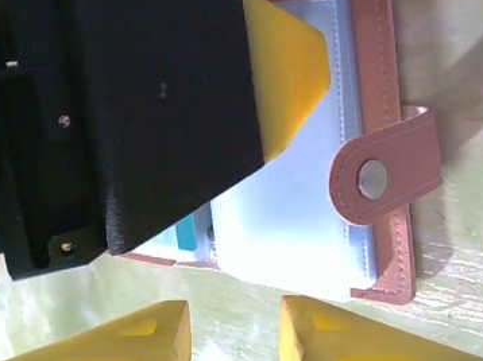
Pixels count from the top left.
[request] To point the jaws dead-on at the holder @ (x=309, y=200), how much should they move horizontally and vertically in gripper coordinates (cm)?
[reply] Right 2.6 cm / down 2.5 cm.
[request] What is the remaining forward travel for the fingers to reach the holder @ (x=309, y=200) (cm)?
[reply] 7.7 cm.
